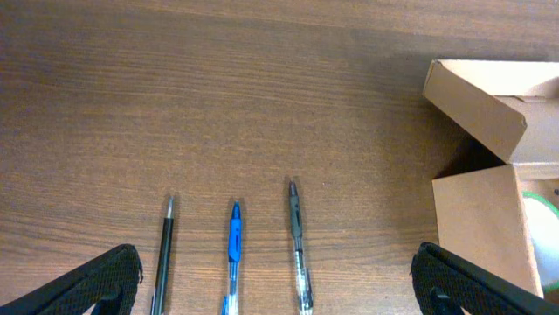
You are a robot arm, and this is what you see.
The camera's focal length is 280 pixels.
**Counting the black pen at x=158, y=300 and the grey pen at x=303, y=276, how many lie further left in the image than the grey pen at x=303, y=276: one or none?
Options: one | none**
one

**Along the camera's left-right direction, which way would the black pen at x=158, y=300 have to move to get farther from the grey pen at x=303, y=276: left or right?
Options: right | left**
left

